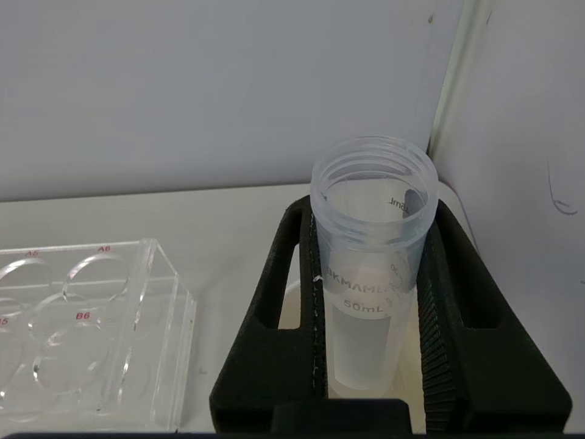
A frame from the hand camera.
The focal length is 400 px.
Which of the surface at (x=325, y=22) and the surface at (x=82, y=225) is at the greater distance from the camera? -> surface at (x=82, y=225)
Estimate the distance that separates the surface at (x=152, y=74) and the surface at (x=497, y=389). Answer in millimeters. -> 267
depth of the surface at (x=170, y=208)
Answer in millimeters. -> 321
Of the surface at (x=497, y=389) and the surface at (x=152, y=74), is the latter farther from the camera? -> Yes
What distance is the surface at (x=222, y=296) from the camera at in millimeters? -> 271
